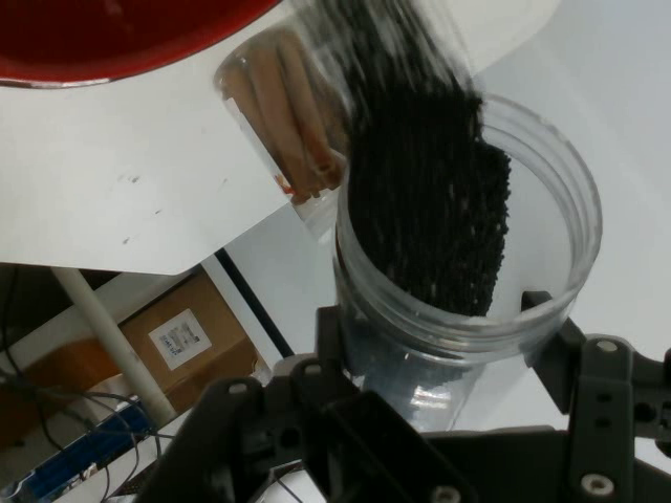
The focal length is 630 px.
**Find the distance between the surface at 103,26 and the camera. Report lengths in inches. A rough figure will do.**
The depth of the surface at 103,26 is 8 in.

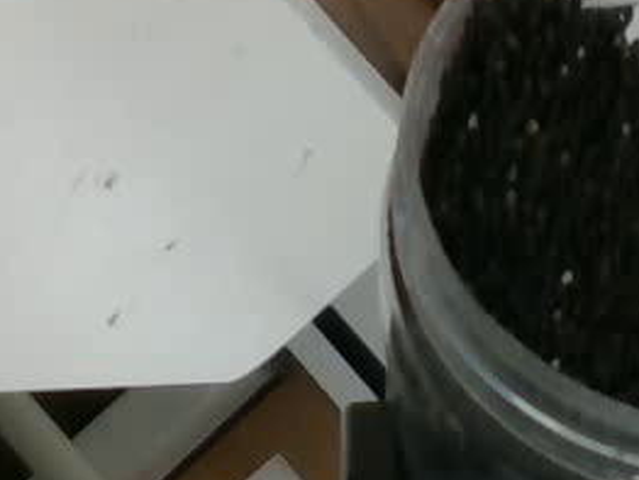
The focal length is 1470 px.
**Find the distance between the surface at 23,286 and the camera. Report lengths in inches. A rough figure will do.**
The depth of the surface at 23,286 is 20 in.

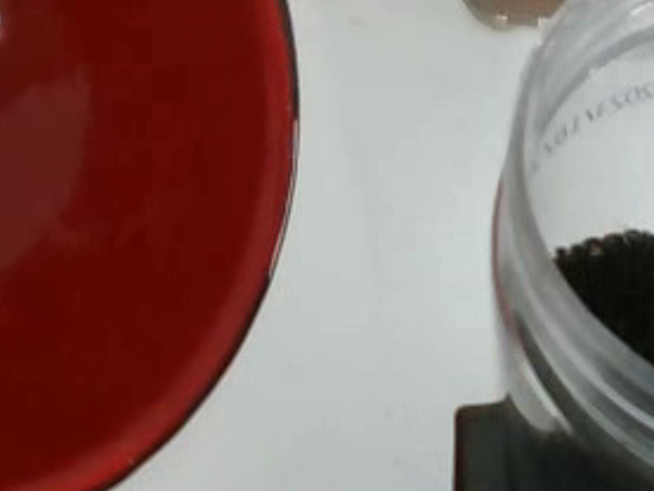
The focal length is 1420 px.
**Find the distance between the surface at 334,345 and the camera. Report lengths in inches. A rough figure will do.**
The depth of the surface at 334,345 is 16 in.

